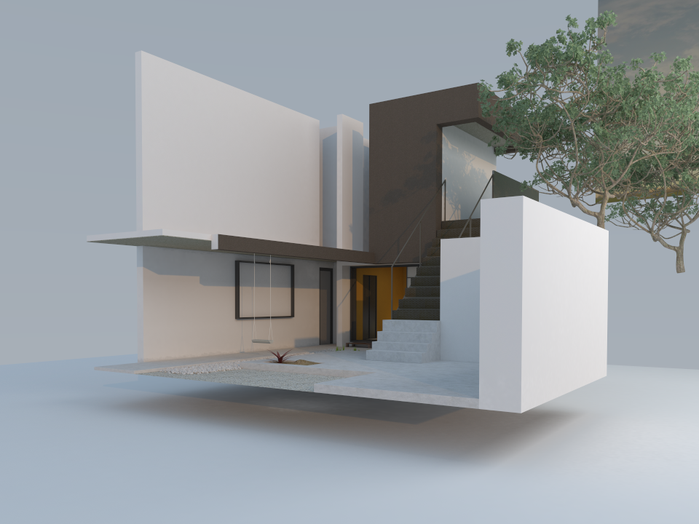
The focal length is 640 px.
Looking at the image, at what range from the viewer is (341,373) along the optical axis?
33.3ft

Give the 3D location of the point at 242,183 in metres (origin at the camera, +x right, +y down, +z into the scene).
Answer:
(-2.38, -1.74, 14.43)

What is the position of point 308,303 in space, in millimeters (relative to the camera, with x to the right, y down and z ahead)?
(-1043, 1044, 16277)

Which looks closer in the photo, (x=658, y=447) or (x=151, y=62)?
(x=658, y=447)

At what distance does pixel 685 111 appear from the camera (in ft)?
37.2

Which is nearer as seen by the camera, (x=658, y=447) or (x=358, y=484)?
(x=358, y=484)

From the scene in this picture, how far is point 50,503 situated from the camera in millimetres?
5718

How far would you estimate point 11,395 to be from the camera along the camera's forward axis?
12.3m

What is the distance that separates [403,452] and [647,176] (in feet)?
46.5

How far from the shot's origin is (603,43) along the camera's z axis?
10569mm

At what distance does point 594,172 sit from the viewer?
42.5ft

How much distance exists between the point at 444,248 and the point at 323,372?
3365mm

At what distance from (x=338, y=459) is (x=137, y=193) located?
7188 mm

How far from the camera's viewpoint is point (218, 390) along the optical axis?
13074 mm

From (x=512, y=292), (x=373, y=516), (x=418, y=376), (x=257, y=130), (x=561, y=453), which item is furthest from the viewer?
(x=257, y=130)

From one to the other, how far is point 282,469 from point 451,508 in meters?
2.13

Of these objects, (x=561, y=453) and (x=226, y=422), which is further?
(x=226, y=422)

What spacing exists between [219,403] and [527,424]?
537 cm

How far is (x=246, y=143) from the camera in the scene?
14603mm

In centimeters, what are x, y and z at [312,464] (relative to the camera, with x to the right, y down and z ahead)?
(-42, 229, 712)

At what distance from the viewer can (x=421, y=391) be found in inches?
306

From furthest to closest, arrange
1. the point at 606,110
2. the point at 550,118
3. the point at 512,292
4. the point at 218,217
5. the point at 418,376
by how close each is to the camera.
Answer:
the point at 218,217 → the point at 550,118 → the point at 606,110 → the point at 418,376 → the point at 512,292

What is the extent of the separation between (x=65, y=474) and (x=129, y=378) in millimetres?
8728
